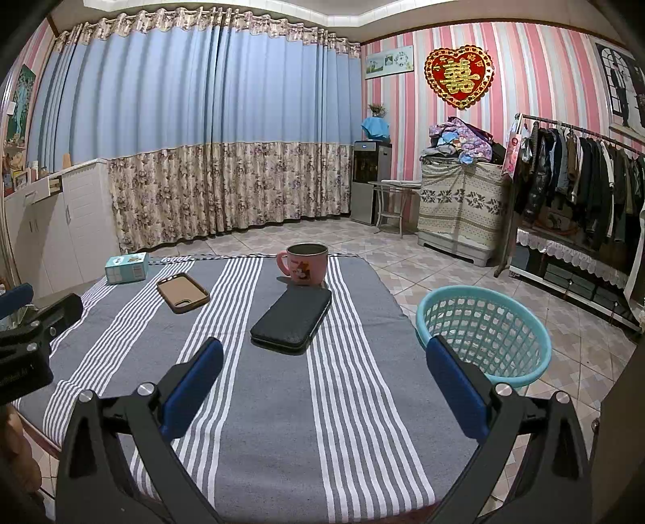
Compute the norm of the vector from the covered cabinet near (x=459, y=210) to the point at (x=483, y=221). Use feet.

~0.7 feet

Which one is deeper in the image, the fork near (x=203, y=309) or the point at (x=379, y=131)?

not visible

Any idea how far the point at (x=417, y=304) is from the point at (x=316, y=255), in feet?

~3.5 feet

